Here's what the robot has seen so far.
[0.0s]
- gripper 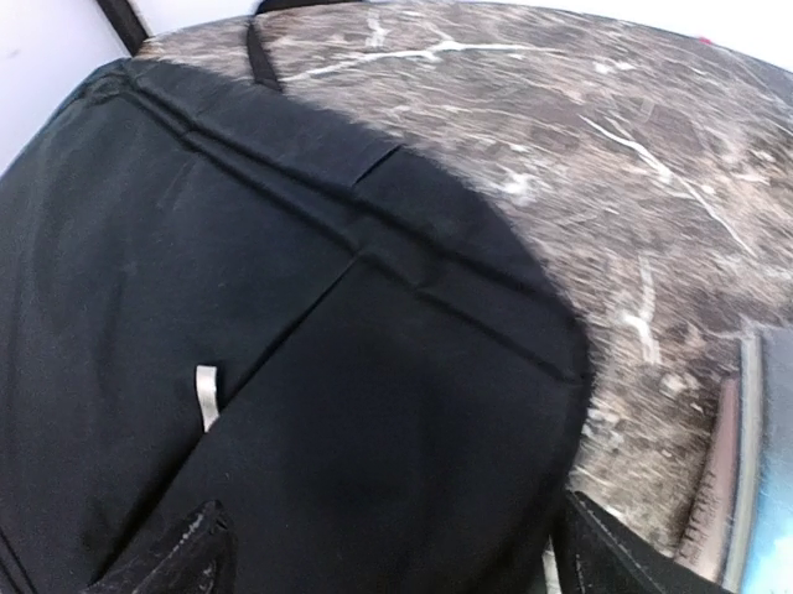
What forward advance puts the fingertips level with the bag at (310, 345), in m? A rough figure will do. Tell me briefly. 0.13 metres in the pointing direction.
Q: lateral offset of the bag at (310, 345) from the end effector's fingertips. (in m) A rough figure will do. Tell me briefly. About 0.04 metres left.
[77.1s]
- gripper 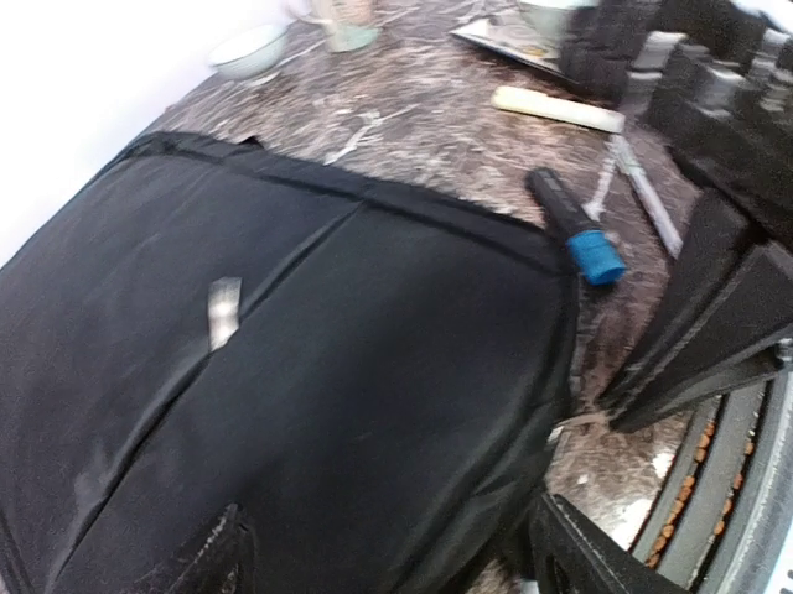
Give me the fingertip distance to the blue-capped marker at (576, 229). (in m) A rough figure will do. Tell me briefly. It's 0.22 metres.
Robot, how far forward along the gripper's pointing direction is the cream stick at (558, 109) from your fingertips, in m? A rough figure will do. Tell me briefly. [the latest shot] That'd be 0.30 metres.
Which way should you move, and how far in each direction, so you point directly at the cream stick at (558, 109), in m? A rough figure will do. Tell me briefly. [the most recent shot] About 0.15 metres right and 0.11 metres up.
